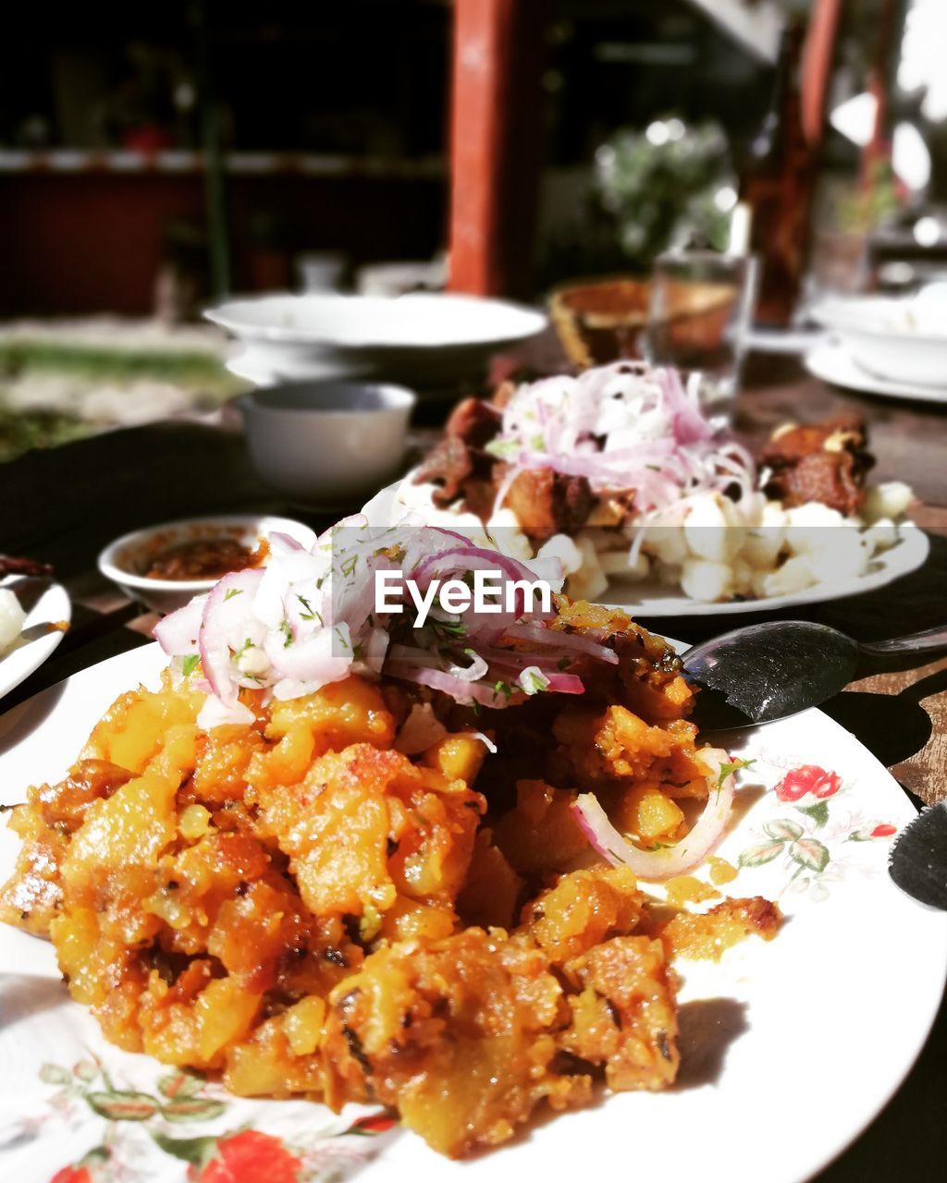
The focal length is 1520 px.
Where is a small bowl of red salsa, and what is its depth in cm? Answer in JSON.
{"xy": [190, 554], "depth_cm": 63.6}
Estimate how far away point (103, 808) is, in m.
0.445
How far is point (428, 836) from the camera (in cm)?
43.7
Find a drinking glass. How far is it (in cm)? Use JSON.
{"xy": [702, 320], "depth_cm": 98.0}
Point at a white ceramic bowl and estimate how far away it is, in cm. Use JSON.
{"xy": [373, 335], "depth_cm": 95.0}
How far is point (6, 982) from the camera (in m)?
0.432
